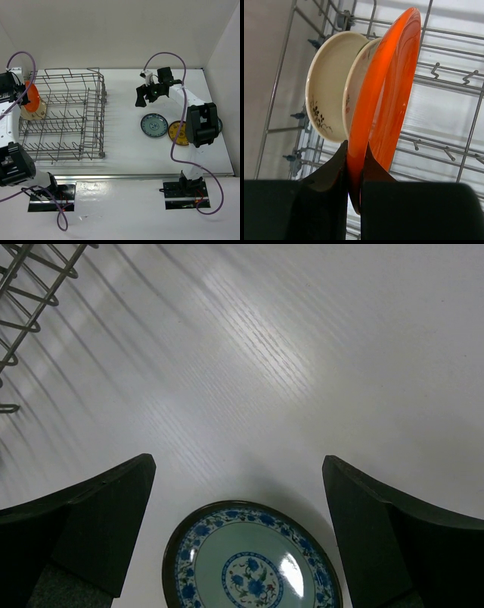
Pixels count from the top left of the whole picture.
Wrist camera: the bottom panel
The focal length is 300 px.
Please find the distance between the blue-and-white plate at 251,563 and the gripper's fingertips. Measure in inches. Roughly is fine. 5 inches
